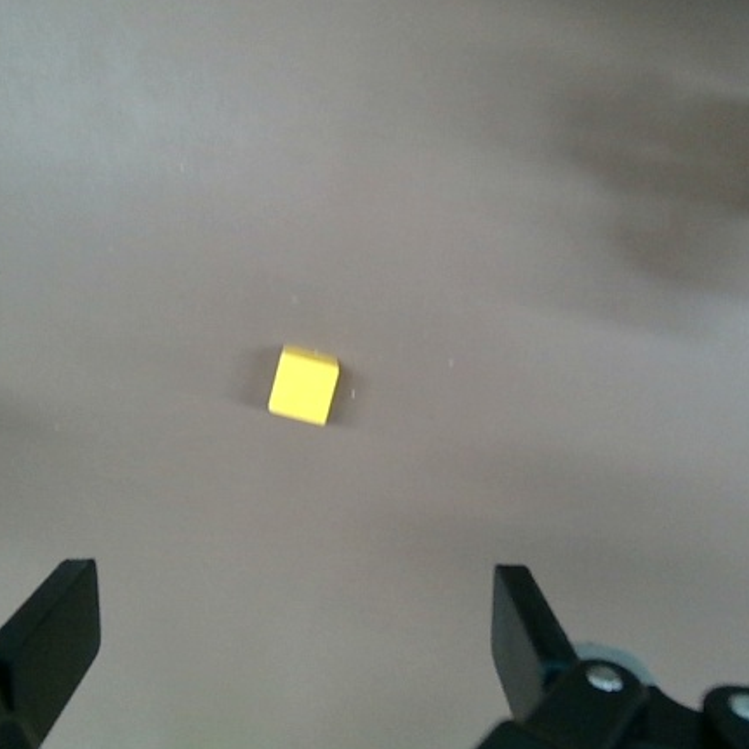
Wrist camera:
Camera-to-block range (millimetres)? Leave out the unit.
559
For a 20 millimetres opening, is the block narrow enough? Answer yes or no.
No
